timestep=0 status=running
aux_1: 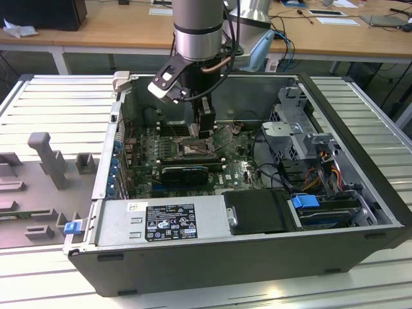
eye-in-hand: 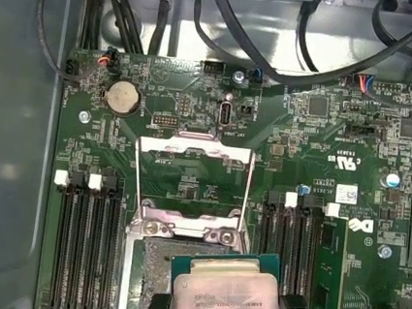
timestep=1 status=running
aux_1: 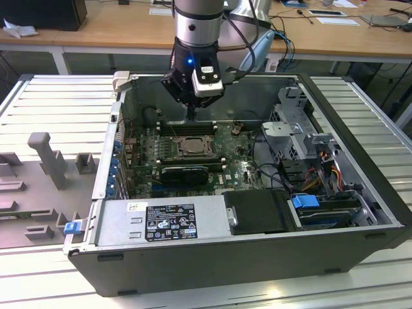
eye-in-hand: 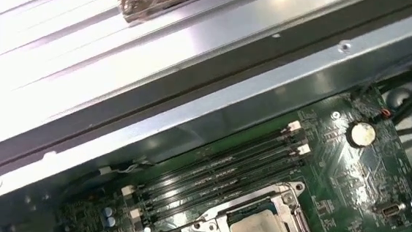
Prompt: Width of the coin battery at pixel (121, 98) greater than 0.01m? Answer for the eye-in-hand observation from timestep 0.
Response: Yep

